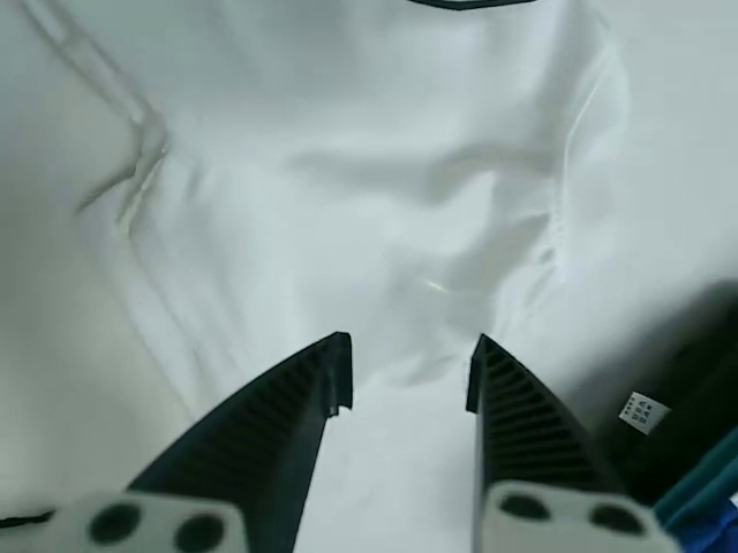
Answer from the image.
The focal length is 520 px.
the point at <649, 414> depth (from camera): 22 centimeters
the point at <353, 535>–the small label @ <644, 409> distance: 14 centimeters
spatial distance the point at <385, 190> to the point at <427, 165>: 2 centimeters
the small label @ <644, 409> distance from lens: 23 centimeters
the point at <353, 535> z distance from camera: 23 centimeters
